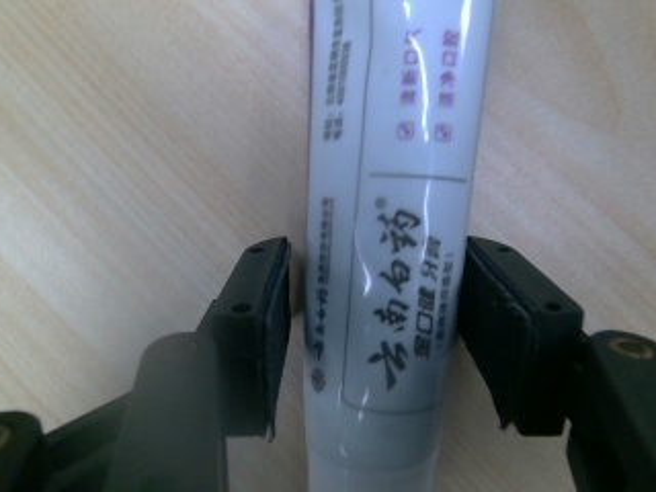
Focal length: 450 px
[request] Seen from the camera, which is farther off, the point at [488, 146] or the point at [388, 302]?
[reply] The point at [488, 146]
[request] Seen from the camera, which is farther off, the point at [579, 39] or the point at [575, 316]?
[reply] The point at [579, 39]
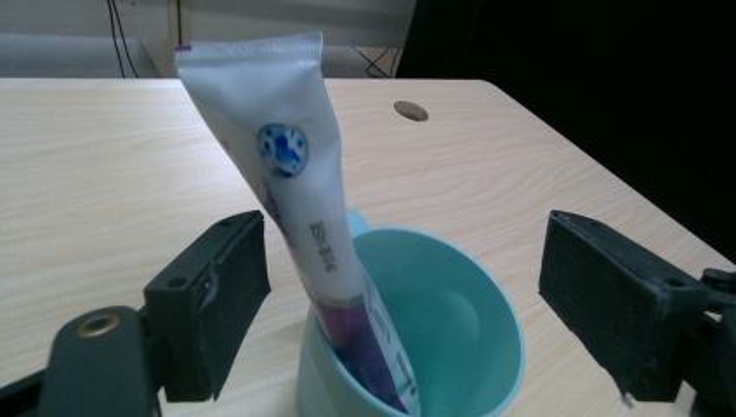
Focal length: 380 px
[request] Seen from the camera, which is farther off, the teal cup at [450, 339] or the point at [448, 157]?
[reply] The point at [448, 157]
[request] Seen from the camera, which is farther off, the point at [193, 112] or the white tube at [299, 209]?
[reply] The point at [193, 112]
